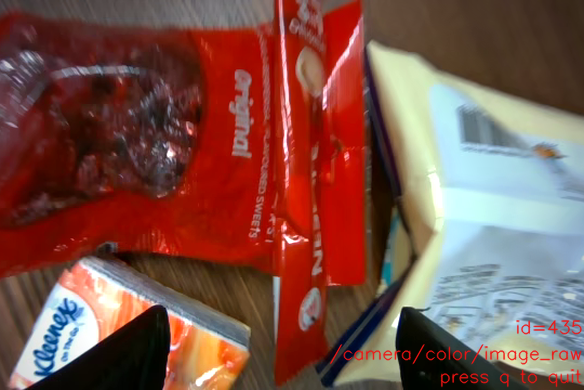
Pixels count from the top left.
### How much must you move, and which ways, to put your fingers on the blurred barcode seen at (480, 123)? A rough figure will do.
7 cm right, 4 cm up, 5 cm forward

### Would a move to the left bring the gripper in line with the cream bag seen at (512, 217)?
No

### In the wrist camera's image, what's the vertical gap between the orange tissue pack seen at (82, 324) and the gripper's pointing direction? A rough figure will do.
2 cm down

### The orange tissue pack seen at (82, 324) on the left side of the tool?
Yes

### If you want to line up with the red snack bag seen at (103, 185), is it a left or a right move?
Left

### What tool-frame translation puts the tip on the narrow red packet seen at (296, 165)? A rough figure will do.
0 cm right, 3 cm up, 4 cm forward

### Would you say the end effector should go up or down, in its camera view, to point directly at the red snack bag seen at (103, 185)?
Up

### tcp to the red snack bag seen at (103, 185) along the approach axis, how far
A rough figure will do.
4 cm

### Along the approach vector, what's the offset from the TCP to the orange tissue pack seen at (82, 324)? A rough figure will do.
2 cm

